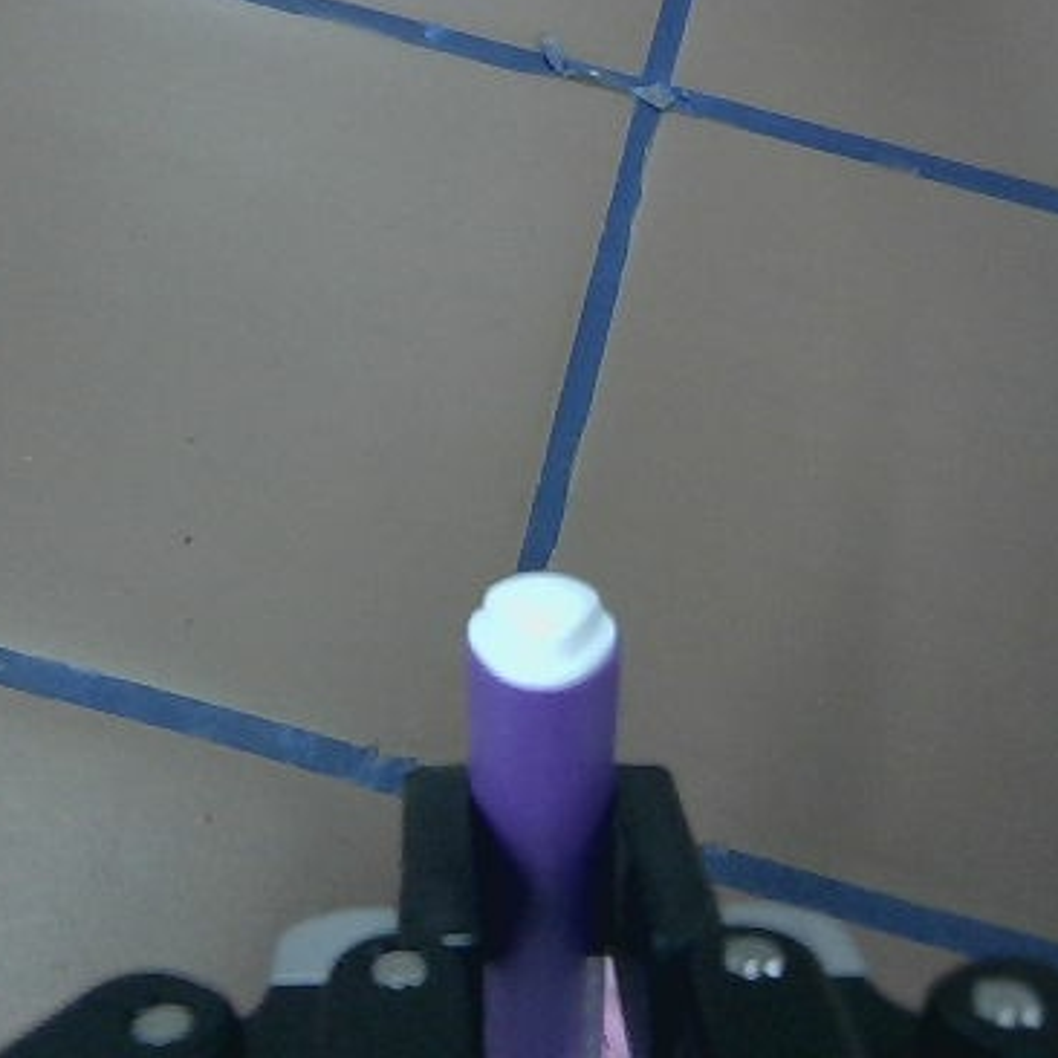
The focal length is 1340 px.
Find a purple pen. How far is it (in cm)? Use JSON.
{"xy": [544, 637], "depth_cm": 13.1}
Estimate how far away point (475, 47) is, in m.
0.460
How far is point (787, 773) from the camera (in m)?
0.379
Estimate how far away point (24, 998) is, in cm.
34.7
